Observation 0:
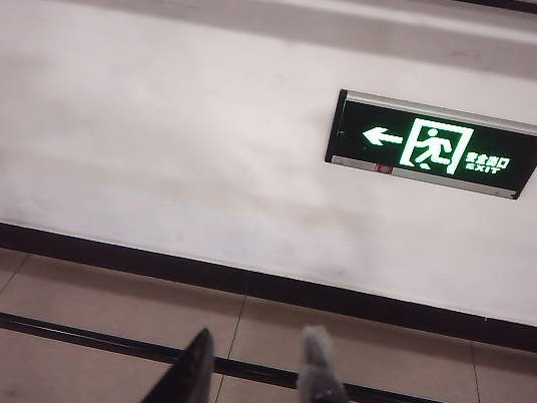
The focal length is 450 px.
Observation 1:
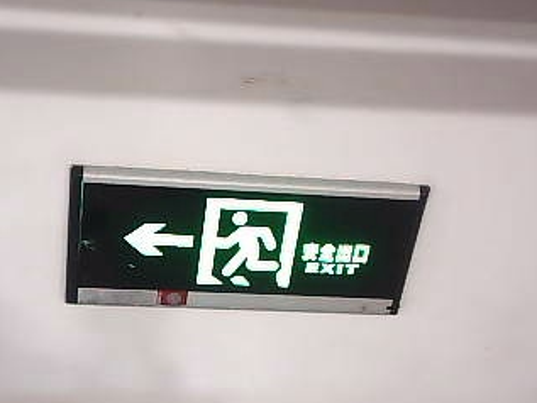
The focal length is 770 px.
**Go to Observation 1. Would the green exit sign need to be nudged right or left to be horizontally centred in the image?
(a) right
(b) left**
(a)

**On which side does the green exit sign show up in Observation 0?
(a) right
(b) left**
(a)

